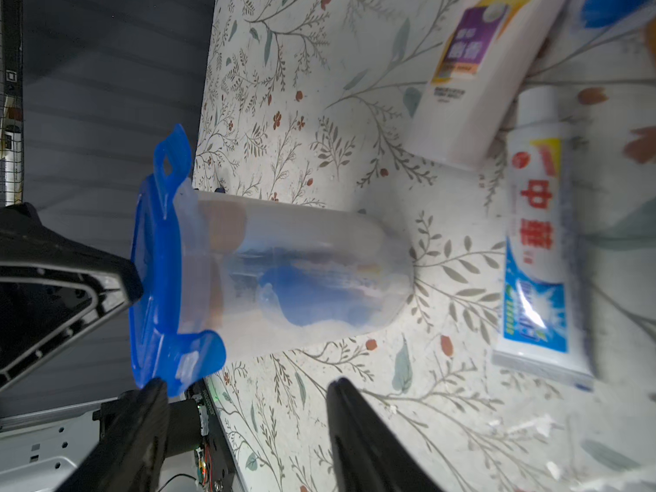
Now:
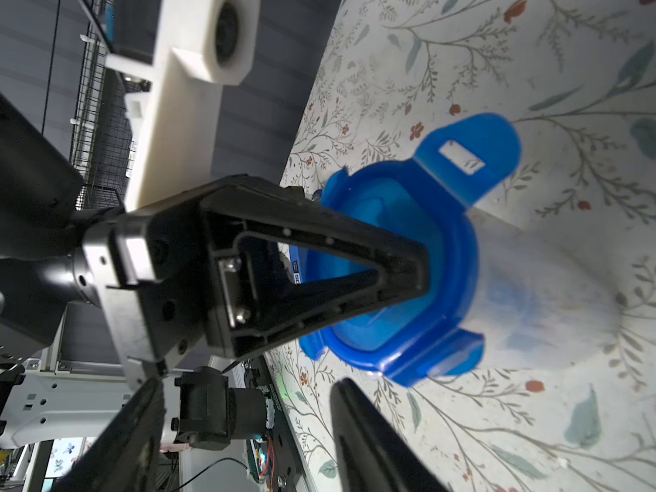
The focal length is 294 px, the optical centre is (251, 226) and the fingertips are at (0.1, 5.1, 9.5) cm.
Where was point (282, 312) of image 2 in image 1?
[26, 343]
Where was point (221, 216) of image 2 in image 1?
out of view
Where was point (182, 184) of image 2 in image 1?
out of view
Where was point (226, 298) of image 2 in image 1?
out of view
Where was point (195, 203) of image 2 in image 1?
out of view
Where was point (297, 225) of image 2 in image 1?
[3, 261]
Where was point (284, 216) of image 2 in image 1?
out of view
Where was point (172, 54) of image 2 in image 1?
out of view
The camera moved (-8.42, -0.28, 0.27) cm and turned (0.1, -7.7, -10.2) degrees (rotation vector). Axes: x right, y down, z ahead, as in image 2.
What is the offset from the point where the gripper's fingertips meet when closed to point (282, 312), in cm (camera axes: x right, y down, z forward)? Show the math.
Same point in image 1: (26, 343)
Lens distortion: small
Corrected for the turn = (26, 343) rotated by (-0.1, 7.7, 10.2) degrees = (68, 298)
Disparity in x = 68 − 282 = -214 px
Pixels from centre = 68 − 251 = -183 px
Depth = (focal length × move right − pixels from centre × move ahead) ÷ disparity = (294 × (-8.42) − (-183) × 0.27) ÷ (-214) = (-2475.48 − (-49.41)) ÷ (-214) = -2426.07 ÷ (-214) = 11.3 cm
Right of the camera ≈ 1.2 cm
Down from the camera ≈ 3.1 cm
Offset = (right, down, depth) − fingertips = (1.2, 3.1, 11.3) − (0.1, 5.1, 9.5) = (1.1, -2.0, 1.8) cm
Between the fingers? no
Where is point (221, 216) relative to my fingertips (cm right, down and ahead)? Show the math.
Same point in image 1: out of view, so can't triangulate
Depth by eye ≈ 11.0 cm
Right of the camera = (x − centre x) × depth ÷ focal length = (221 − 251) × 11.0 ÷ 294 = -1.1 cm
Down from the camera = (y − centre y) × depth ÷ focal length = (216 − 226) × 11.0 ÷ 294 = -0.4 cm
Offset = (right, down, depth) − fingertips = (-1.1, -0.4, 11.0) − (0.1, 5.1, 9.5) = (-1.2, -5.5, 1.5) cm
Between the fingers? no
